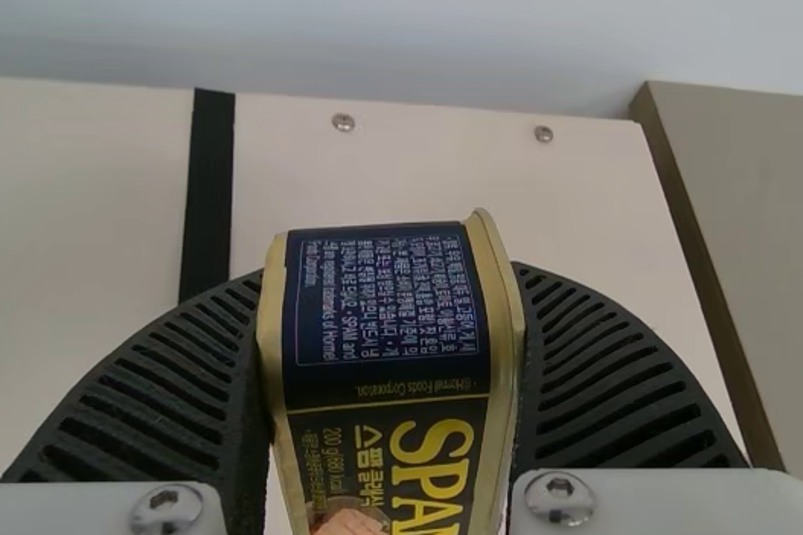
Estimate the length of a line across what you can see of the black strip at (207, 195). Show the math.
Physical size ≈ 2.4 cm
Endpoints: (187, 194), (232, 198)
Size in the image = √((232 − 187)² + (198 − 194)²) = 45 px
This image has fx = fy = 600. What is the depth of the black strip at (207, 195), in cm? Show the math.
Depth = focal length × physical size ÷ size in the image = 600 × 2.4 ÷ 45 = 32.0 cm
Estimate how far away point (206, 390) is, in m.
0.09
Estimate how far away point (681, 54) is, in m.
0.45
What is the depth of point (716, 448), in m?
0.08
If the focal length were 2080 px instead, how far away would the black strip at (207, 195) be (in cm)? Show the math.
Depth = focal length × physical size ÷ size in the image = 2080 × 2.4 ÷ 45 = 110.9 cm
